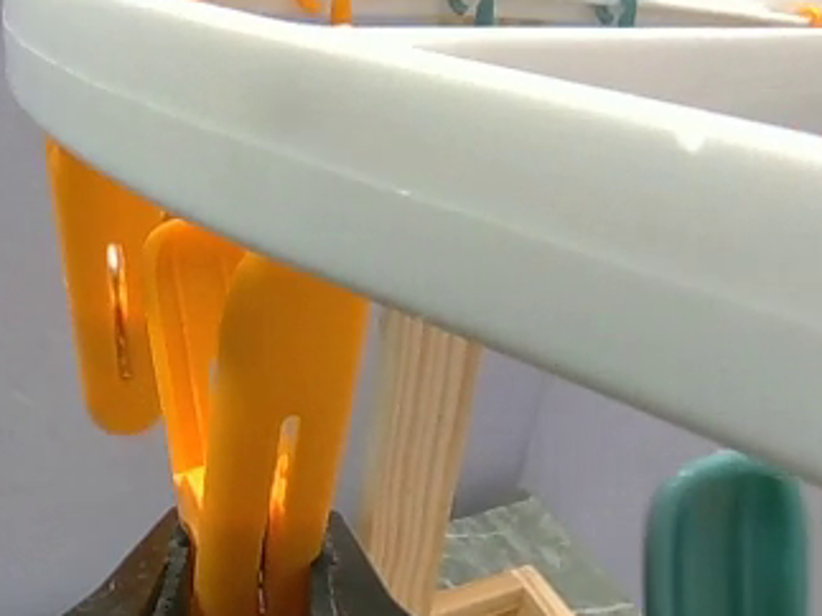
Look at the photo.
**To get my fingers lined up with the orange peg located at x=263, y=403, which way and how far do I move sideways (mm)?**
3 mm to the right

